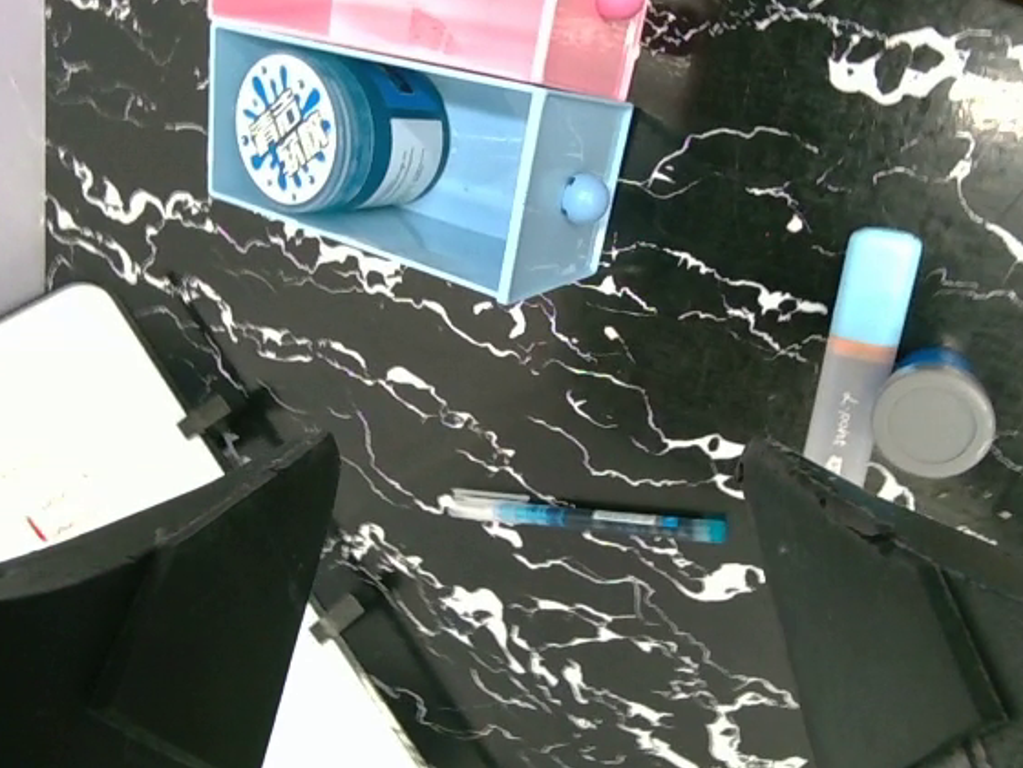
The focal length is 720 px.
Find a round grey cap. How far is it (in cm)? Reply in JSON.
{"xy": [934, 423], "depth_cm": 20.6}
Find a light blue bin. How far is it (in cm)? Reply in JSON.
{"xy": [492, 231], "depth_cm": 33.4}
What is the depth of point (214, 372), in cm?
45.5
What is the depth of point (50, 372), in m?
0.432
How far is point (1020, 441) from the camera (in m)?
0.253
